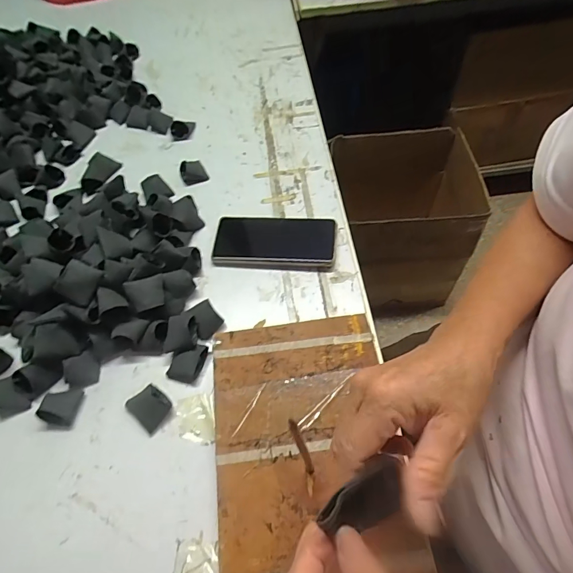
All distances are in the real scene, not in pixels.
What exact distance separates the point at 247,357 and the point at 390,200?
1092 mm

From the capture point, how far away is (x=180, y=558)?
34.3 cm

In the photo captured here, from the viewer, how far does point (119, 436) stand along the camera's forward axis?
405 mm

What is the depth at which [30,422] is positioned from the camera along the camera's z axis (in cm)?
41.6

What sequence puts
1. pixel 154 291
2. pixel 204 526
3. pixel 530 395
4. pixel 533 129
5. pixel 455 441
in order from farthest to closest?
pixel 533 129, pixel 154 291, pixel 204 526, pixel 530 395, pixel 455 441

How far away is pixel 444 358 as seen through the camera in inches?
9.04

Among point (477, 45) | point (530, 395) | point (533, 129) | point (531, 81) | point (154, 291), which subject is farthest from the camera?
point (533, 129)

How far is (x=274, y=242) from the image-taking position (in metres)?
0.517

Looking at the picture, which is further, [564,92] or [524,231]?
[564,92]

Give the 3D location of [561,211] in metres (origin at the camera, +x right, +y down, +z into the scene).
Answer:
(0.207, -0.057, 0.290)

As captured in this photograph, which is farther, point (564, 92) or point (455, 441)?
point (564, 92)

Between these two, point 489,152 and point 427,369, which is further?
point 489,152

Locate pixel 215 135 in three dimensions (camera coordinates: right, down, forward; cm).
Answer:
(-12.0, -25.7, 65.5)

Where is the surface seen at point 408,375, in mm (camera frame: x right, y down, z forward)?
(70, 51, 221)

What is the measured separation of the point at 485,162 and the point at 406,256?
24.86 inches

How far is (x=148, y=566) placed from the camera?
343 mm

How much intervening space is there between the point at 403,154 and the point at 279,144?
69.1 cm

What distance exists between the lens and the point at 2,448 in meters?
0.408

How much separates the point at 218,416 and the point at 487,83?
3.844ft

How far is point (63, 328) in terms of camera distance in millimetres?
425

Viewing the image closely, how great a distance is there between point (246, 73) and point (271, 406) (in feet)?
2.090

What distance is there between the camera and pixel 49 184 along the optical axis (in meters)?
0.605

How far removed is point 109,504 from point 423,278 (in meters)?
0.975
